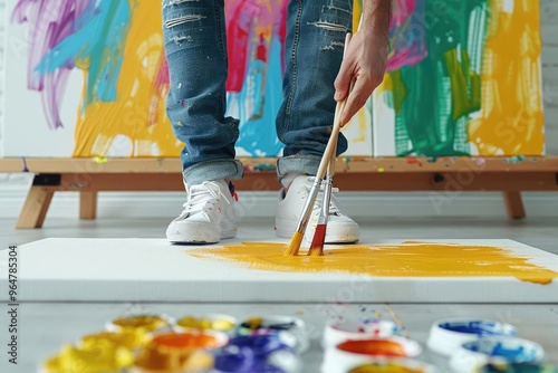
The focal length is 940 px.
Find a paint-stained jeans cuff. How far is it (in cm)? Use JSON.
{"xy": [213, 171], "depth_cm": 167.4}
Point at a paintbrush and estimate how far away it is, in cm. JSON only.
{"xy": [318, 175], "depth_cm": 150.7}
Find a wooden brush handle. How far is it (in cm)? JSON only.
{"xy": [335, 130], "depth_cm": 150.0}
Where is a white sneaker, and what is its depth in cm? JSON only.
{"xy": [295, 210], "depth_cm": 168.7}
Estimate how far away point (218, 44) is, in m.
1.677
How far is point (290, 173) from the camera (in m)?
1.736
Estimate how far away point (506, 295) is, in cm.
123.9
